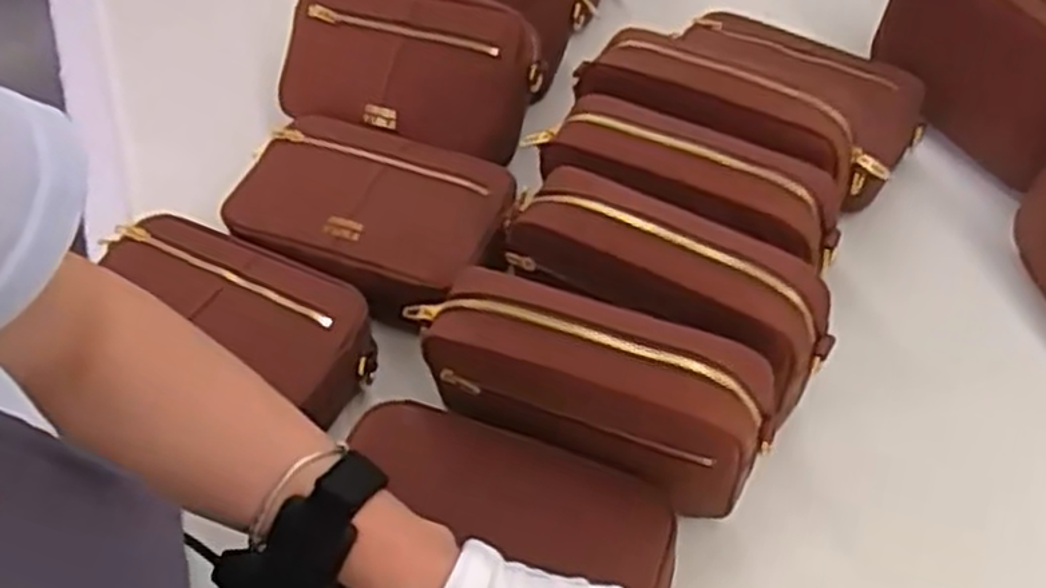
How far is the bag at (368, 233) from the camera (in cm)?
68.6
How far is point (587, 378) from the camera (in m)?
0.510
